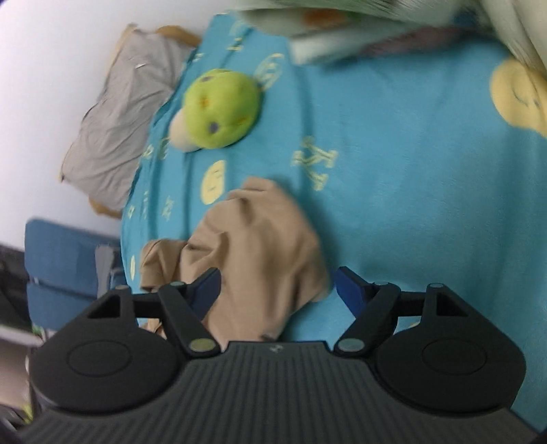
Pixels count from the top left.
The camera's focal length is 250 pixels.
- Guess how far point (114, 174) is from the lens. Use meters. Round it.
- 0.76 m
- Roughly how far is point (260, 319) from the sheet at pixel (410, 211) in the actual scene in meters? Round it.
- 0.12 m
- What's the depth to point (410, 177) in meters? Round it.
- 0.15 m
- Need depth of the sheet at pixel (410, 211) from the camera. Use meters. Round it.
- 0.14 m
